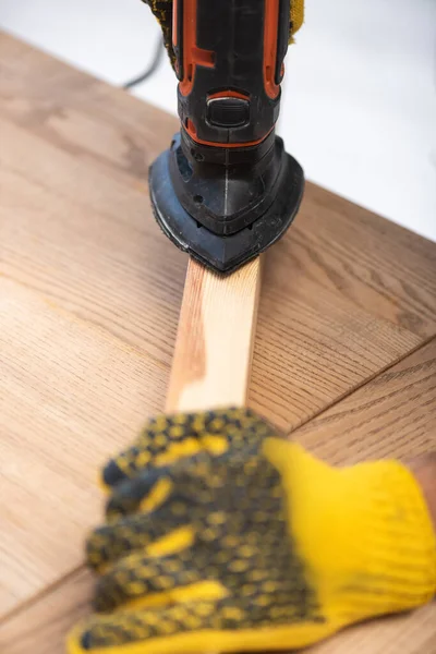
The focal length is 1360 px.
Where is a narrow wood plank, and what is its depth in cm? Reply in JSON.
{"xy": [215, 339], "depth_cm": 77.8}
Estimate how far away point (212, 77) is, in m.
0.786
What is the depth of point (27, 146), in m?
1.003
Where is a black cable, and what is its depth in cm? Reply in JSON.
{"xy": [149, 68], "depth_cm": 123.5}
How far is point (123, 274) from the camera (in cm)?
90.0
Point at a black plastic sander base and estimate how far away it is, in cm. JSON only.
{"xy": [221, 243], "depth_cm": 82.5}
